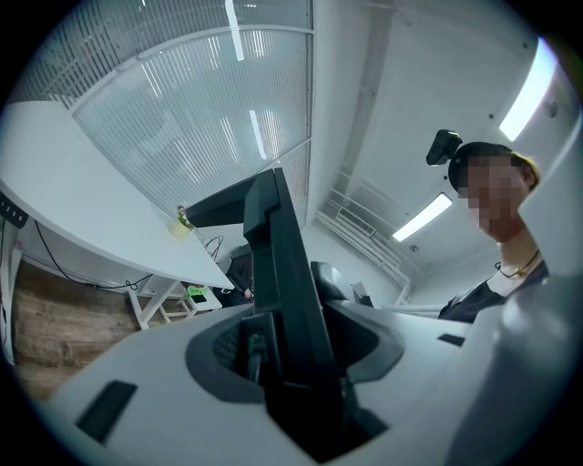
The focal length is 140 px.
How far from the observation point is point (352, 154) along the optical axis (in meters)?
2.214

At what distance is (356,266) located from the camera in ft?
10.067

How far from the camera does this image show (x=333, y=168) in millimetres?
2351

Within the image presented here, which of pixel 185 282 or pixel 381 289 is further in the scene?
pixel 381 289

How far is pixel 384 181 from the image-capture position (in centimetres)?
200.5

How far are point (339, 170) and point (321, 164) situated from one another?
0.983 m

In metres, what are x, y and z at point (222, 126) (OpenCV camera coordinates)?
(-0.424, -0.670, 0.681)

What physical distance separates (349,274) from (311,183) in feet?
7.340

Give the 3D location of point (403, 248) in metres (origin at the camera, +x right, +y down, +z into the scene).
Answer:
(2.505, 0.316, 2.572)

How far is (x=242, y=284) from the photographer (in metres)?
1.379

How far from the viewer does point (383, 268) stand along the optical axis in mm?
2716

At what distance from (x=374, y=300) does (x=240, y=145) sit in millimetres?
3685

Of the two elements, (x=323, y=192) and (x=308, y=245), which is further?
(x=308, y=245)

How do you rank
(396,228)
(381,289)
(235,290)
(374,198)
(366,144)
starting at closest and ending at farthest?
(235,290)
(366,144)
(396,228)
(374,198)
(381,289)

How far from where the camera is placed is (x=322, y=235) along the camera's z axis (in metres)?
3.345

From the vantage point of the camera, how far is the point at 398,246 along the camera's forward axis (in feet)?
8.693

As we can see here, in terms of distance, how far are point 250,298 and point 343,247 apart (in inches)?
101.90
